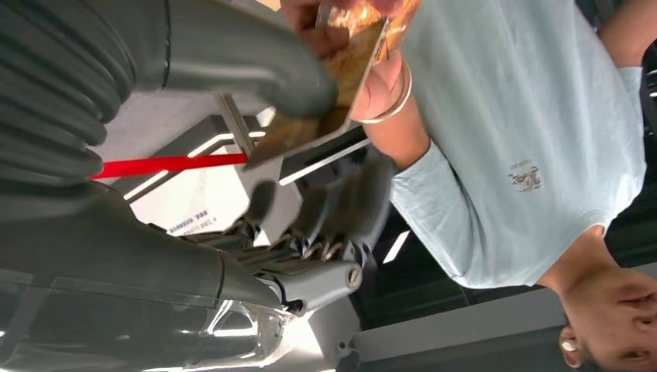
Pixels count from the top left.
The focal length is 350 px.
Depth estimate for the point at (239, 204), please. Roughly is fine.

The distance between the camera and the point at (239, 204) comes out to 2.7 metres.

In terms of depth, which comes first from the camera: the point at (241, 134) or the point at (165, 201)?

Between the point at (241, 134) and the point at (165, 201), the lens is nearest to the point at (241, 134).

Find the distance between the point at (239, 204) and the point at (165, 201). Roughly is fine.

From the point at (239, 204) to the point at (165, 201) it is 0.6 metres.

